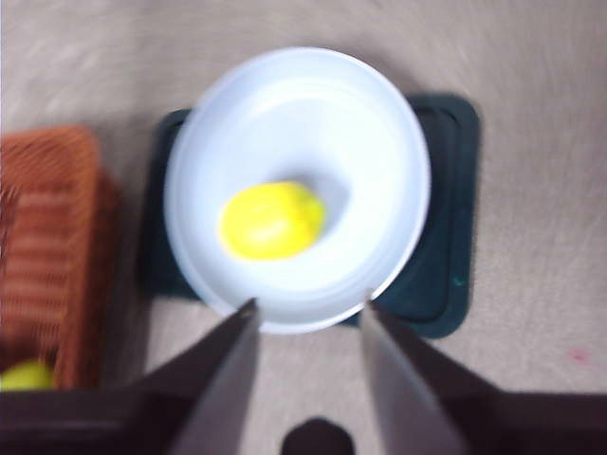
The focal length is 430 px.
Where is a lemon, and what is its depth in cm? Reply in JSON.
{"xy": [272, 220], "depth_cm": 26.0}
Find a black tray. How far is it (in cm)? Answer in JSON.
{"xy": [427, 296], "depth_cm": 27.3}
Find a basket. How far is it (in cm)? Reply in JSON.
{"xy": [60, 201], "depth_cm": 41.1}
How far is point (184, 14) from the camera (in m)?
0.385
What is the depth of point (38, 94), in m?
0.454
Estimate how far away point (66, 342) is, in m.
0.307
